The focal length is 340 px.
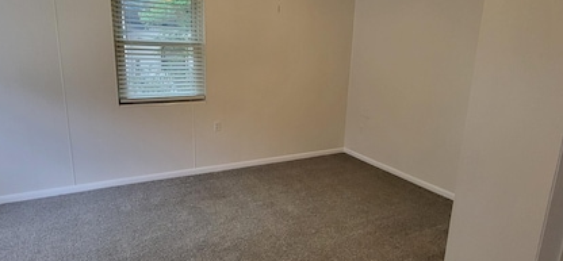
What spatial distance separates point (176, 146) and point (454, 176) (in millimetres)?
2845

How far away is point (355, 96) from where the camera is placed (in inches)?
178

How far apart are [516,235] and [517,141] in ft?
1.26

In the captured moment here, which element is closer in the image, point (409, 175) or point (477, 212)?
point (477, 212)

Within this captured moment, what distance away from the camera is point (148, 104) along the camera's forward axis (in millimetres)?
3434

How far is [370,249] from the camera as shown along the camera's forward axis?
2453 mm

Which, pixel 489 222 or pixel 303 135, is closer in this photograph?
pixel 489 222

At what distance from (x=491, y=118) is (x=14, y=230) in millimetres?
3227

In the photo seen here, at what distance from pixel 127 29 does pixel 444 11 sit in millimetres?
3007

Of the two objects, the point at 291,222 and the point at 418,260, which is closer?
the point at 418,260

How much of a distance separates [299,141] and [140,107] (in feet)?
6.51

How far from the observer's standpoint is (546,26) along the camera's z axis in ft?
3.97

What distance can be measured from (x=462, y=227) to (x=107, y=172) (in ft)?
10.3

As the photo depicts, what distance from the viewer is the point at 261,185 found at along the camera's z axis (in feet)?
11.7

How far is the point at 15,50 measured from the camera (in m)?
2.83

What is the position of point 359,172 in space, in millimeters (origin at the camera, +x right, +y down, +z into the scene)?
(924, 496, 4033)

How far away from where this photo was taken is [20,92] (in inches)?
114

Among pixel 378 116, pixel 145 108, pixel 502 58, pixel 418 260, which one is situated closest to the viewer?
pixel 502 58

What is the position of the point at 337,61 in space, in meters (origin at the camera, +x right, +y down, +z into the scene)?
(0.73, -0.89, 4.44)

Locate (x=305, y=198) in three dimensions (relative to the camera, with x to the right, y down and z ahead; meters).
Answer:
(0.23, 0.65, 3.28)

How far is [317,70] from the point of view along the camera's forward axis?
4.33 metres

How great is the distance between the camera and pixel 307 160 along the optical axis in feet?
14.6

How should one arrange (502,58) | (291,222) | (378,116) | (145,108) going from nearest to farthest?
(502,58)
(291,222)
(145,108)
(378,116)
